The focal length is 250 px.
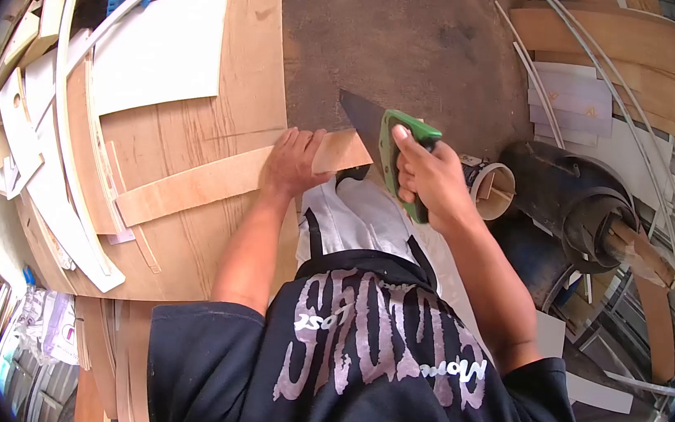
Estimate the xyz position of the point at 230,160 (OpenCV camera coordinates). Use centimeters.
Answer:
(-22.2, -10.4, 48.7)

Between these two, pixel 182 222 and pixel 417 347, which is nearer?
pixel 417 347

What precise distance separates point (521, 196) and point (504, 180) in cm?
41.9

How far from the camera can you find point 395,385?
0.545 feet

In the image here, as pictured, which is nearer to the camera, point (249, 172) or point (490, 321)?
point (490, 321)

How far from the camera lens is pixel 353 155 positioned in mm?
546

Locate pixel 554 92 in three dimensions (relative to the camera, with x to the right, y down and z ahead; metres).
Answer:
(1.467, -0.794, 1.088)

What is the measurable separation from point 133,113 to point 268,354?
56.7cm

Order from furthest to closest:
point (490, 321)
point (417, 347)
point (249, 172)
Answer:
point (249, 172)
point (490, 321)
point (417, 347)

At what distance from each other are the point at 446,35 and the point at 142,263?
173.1 centimetres

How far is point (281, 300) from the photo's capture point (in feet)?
1.065

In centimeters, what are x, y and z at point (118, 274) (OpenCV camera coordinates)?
(-61.7, 18.3, 49.7)

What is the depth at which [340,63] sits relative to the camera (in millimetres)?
1096

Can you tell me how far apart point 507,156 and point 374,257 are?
1551 millimetres

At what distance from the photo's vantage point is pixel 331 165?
52.4 cm

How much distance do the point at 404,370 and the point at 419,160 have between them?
21.3 cm

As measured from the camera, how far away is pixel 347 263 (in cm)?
46.6

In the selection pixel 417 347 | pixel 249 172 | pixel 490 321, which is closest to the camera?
pixel 417 347

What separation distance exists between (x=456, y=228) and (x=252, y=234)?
10.98 inches

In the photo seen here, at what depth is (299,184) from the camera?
0.483m

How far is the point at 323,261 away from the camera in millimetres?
473

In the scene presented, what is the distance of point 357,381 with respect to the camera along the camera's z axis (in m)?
0.186
